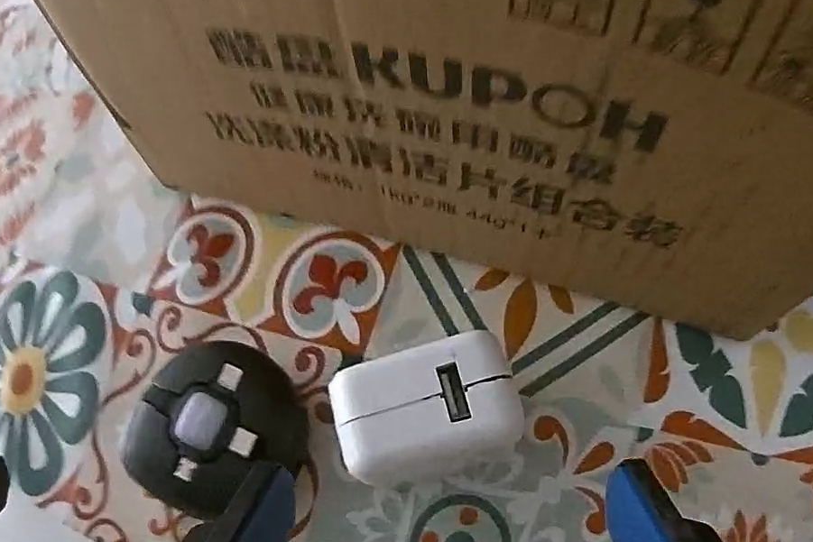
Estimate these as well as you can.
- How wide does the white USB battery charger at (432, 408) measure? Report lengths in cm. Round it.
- Looks like 3cm.
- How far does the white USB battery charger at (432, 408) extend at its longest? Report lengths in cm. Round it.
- 4cm.
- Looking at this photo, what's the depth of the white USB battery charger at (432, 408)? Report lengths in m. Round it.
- It's 0.13m away.
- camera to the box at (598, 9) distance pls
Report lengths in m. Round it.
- It's about 0.08m away.
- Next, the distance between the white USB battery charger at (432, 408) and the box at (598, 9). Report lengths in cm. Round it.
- roughly 9cm
